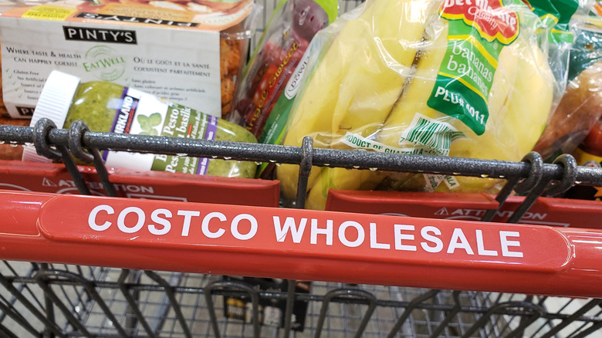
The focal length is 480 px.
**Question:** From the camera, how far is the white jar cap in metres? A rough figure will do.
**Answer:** 0.33 m.

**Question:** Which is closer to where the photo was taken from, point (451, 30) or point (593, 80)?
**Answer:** Point (451, 30).

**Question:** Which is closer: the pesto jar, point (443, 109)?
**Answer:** Point (443, 109).

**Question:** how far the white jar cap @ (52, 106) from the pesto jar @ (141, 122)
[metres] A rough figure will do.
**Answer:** 0.06 m.

